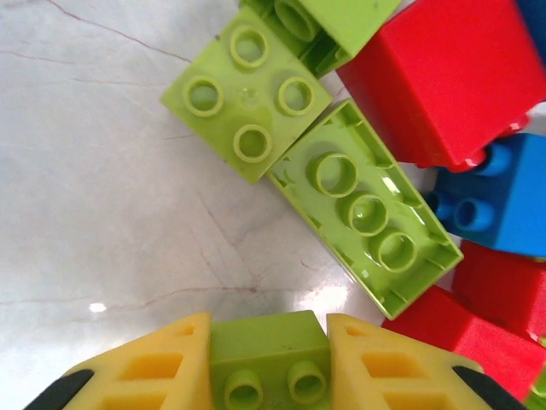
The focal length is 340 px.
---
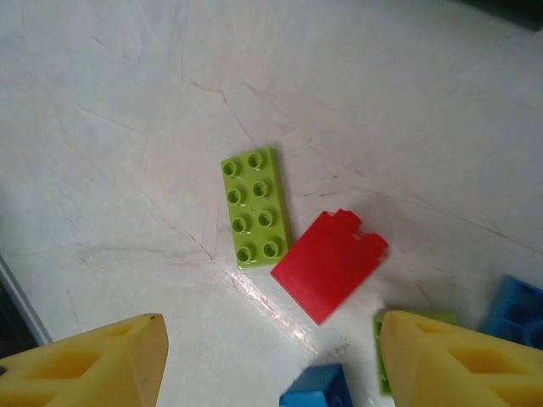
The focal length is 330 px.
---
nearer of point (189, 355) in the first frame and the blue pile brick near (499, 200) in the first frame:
Point (189, 355) in the first frame
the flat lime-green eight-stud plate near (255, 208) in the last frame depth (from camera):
18 centimeters
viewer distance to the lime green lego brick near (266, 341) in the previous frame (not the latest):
8 centimeters
